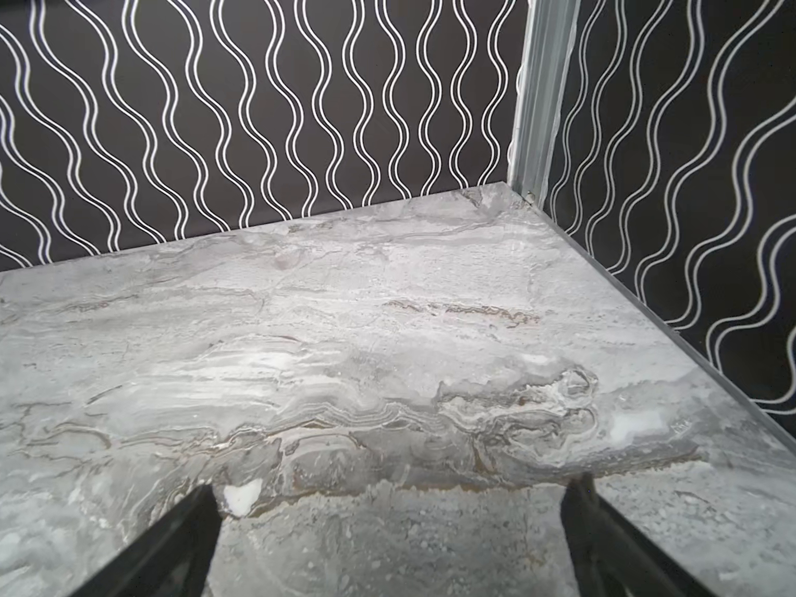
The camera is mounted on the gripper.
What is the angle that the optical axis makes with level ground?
39 deg
